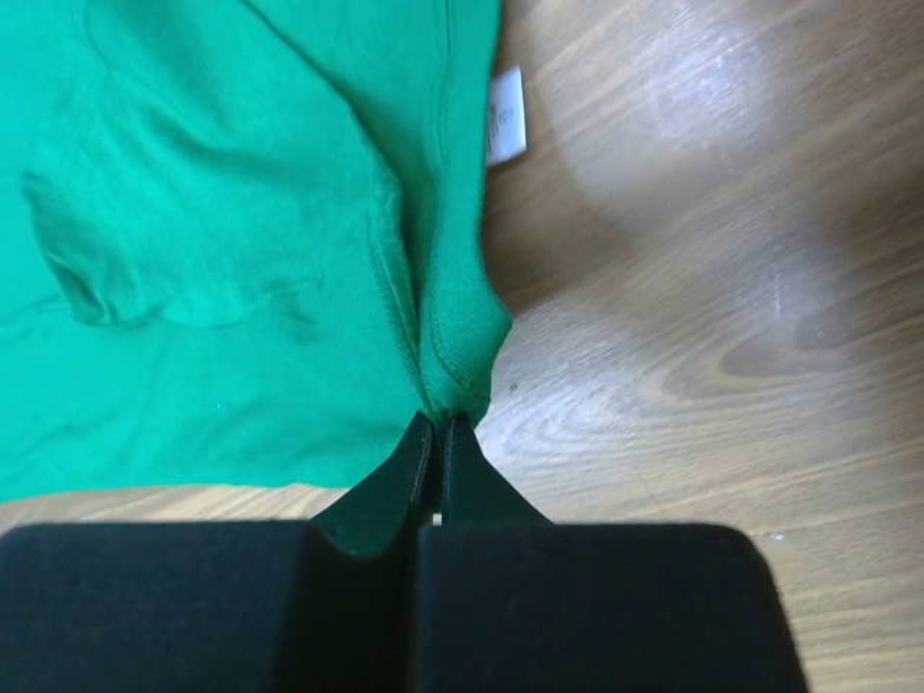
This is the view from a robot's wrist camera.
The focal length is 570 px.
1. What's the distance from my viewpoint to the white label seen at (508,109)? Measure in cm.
About 19 cm from the camera.
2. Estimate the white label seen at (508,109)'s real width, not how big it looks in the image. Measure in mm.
My estimate is 12 mm.
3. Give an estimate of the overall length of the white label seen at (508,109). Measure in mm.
around 28 mm
